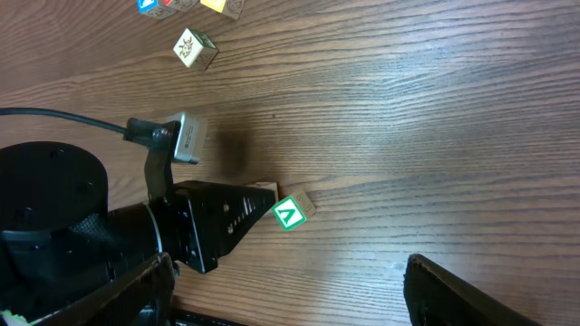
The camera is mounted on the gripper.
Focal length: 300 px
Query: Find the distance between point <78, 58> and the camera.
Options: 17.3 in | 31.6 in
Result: 17.3 in
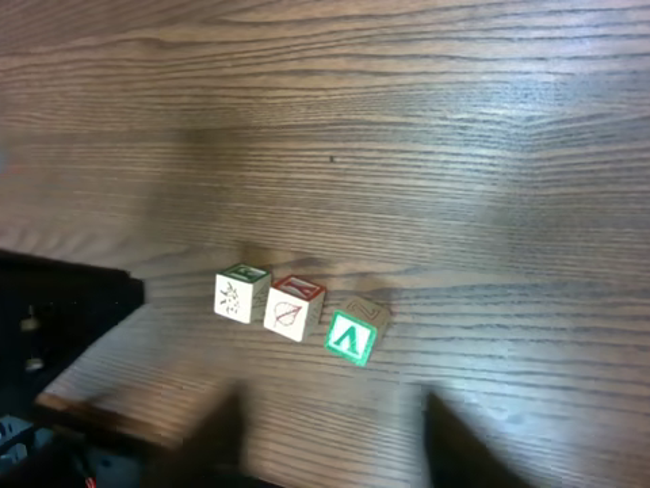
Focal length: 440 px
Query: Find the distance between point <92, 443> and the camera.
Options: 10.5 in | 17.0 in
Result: 17.0 in
